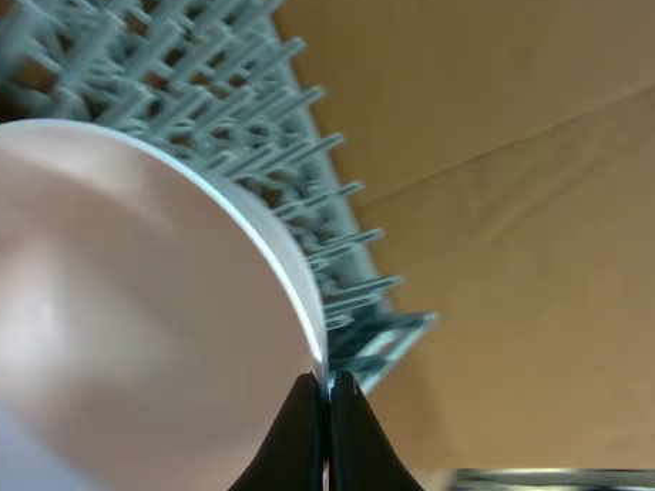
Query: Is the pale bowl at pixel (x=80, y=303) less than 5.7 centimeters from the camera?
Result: No
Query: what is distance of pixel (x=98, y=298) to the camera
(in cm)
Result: 14 centimeters
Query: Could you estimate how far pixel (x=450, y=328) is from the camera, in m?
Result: 0.60 meters
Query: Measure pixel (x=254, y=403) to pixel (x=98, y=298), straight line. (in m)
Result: 0.06 meters
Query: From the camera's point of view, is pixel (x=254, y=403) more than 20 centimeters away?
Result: No
